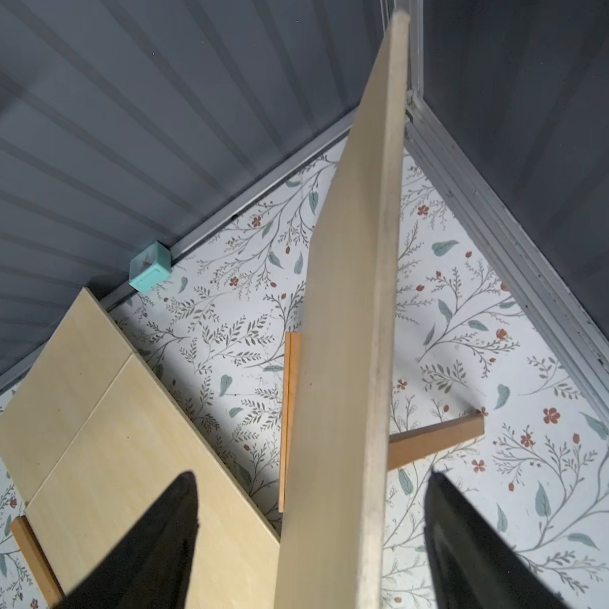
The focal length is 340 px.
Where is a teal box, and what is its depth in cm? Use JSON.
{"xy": [152, 263], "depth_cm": 53.6}
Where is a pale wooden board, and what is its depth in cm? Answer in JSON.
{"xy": [138, 442], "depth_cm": 45.9}
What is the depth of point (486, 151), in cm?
43.0
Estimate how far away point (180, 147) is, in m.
0.427
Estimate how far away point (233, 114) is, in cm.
42.6
